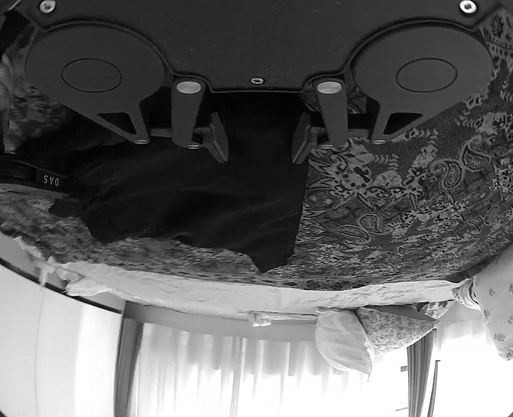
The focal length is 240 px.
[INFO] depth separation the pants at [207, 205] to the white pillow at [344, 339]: 690 mm
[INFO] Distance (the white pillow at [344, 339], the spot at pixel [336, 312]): 136 mm
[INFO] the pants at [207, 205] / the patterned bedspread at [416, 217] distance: 261 mm
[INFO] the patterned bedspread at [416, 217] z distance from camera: 266 mm
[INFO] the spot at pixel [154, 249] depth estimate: 461 mm
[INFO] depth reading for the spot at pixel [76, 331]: 997 mm
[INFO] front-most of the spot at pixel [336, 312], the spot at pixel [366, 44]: the spot at pixel [366, 44]
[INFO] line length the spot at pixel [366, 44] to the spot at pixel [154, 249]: 495 mm
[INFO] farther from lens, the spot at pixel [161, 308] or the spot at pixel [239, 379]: the spot at pixel [161, 308]
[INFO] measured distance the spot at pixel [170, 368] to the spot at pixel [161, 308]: 483 mm
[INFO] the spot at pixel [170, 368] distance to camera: 1439 mm
